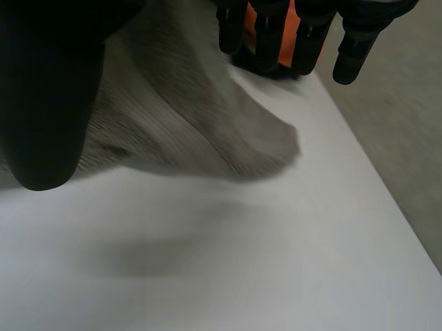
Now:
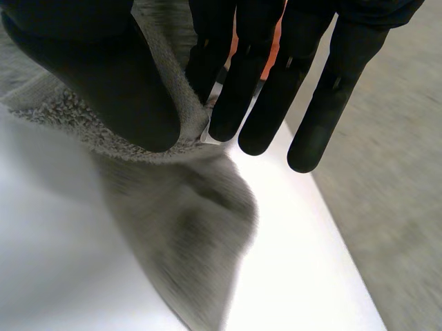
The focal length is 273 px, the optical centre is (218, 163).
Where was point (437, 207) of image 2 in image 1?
out of view
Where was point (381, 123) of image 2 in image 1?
[426, 85]
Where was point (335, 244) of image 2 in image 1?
[385, 204]
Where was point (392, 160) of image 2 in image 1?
[439, 120]
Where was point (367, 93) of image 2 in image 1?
[409, 58]
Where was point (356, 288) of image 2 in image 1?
[409, 240]
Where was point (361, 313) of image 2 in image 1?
[413, 259]
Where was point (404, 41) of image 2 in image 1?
out of view
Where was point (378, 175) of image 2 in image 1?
[425, 136]
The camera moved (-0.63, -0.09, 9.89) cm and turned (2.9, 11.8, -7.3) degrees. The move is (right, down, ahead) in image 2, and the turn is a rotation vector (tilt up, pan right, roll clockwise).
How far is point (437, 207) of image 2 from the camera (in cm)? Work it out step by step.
In image 1: out of view, so can't triangulate
Estimated depth ≈ 43.9 cm
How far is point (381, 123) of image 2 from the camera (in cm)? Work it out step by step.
In image 1: (426, 85)
Lens distortion: small
With the camera's turn undone = (426, 85) rotated by (-2.9, -11.8, 7.3) degrees = (353, 128)
Disparity in x = 353 − 381 = -28 px
Pixels from centre = 353 − 218 = 135 px
Depth = (focal length × move right − pixels from centre × move ahead) / disparity = (273 × (-0.63) − 135 × 9.89) / (-28) = (-171.99 − 1335.15) / (-28) = -1507.14 / (-28) = 53.8 cm
